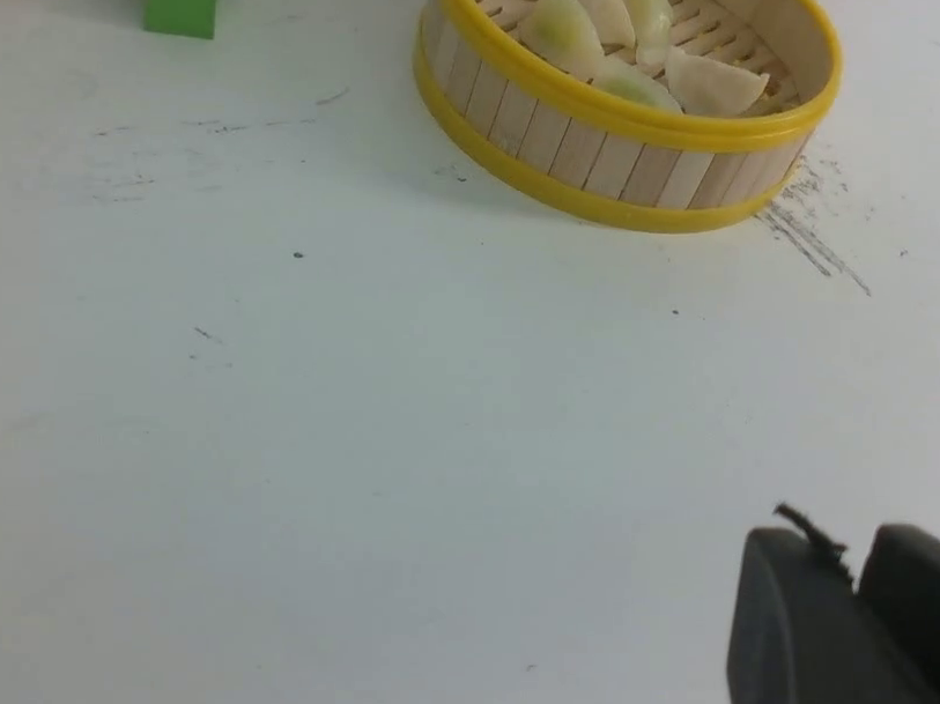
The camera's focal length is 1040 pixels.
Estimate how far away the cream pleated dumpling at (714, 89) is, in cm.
57.0
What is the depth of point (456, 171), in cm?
52.2
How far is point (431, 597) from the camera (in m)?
0.364
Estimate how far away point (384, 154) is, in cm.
51.8
